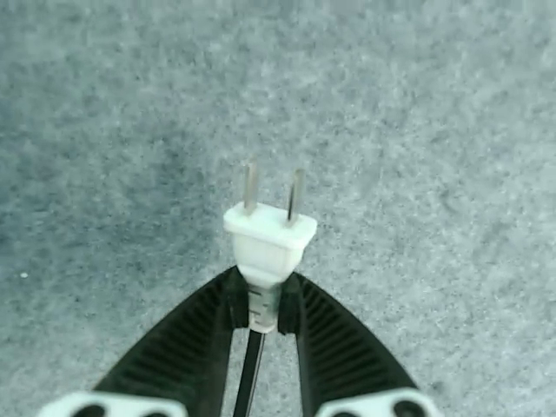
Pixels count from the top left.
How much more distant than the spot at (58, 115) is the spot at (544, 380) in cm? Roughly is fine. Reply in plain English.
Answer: Roughly 5 cm.
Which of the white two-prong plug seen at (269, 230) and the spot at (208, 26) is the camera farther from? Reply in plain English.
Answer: It would be the spot at (208, 26).
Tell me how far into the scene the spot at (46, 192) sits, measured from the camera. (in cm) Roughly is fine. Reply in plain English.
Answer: Roughly 14 cm from the viewpoint.
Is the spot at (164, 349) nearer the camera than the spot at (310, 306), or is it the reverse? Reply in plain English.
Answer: The spot at (164, 349), I think.
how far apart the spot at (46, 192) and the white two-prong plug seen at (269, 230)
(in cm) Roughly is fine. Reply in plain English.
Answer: It's about 9 cm.
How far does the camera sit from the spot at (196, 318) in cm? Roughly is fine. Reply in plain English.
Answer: Close to 10 cm.
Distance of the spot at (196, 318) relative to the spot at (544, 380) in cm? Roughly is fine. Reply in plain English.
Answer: About 18 cm, straight-line.
